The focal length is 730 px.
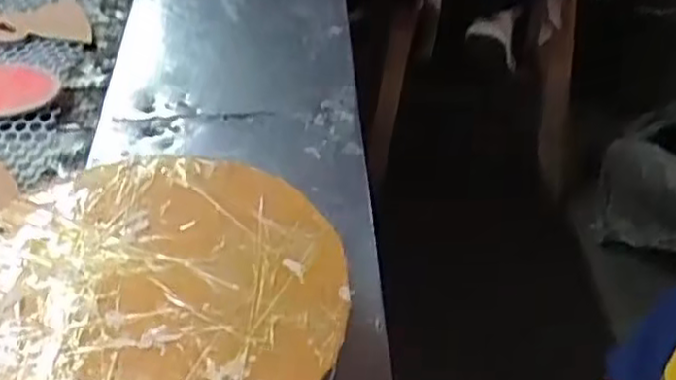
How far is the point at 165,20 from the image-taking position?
2.636 ft

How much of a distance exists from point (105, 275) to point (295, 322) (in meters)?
0.122

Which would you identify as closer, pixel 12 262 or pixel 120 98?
pixel 12 262

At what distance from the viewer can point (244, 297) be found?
0.417 m

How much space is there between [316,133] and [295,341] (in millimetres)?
274

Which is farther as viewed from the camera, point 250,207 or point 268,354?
point 250,207

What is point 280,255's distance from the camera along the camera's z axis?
17.48 inches

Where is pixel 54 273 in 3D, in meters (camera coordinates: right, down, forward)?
(-0.175, 0.052, 0.433)

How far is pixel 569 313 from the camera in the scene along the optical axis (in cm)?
164.1

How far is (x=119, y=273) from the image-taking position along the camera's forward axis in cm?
43.2

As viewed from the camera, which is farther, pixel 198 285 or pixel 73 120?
pixel 73 120

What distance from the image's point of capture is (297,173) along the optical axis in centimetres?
61.4

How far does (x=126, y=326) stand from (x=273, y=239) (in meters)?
0.105

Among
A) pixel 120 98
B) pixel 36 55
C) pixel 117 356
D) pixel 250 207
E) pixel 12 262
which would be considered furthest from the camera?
pixel 36 55

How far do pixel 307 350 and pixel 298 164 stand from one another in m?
0.251

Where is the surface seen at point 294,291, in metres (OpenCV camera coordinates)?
(-0.026, 0.060, 0.429)

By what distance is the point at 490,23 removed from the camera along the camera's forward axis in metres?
1.434

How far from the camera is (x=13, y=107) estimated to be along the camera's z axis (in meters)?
0.709

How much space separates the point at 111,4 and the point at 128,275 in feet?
1.765

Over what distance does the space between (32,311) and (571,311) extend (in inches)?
55.99

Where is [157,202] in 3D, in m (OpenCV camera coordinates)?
(-0.120, 0.008, 0.475)

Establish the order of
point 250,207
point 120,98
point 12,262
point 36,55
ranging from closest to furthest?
point 12,262 < point 250,207 < point 120,98 < point 36,55

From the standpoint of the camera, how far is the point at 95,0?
87.4 centimetres
